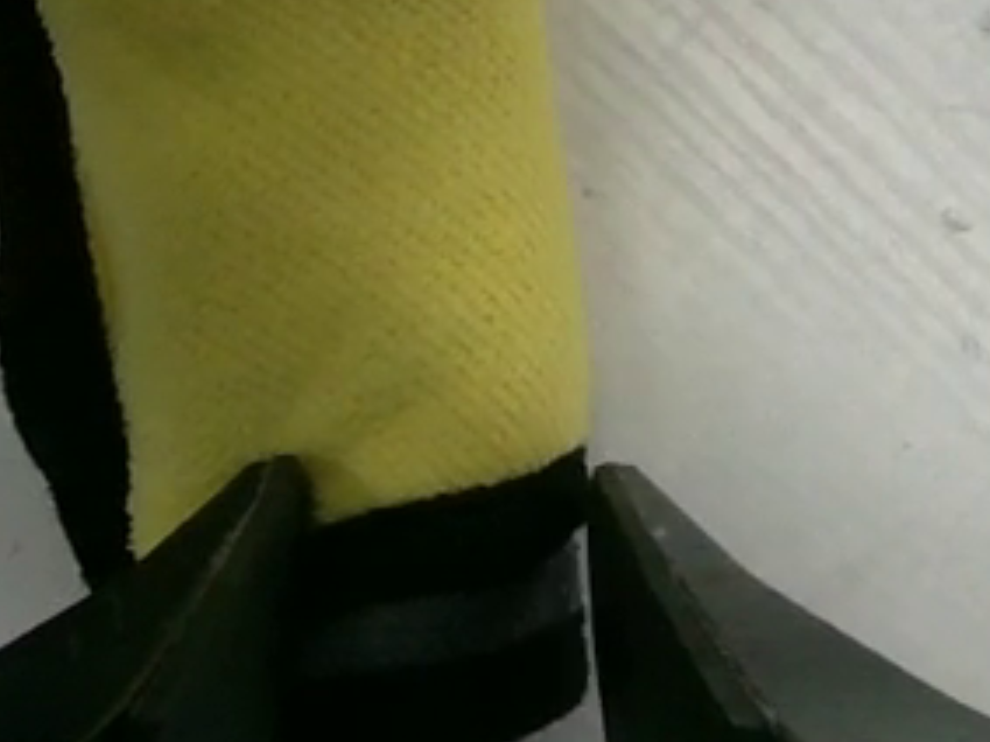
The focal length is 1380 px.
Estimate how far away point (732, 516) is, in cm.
17.0
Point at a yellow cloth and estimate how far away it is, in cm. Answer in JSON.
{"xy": [323, 180], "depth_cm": 13.7}
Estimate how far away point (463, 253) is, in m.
0.141
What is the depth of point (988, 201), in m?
0.166
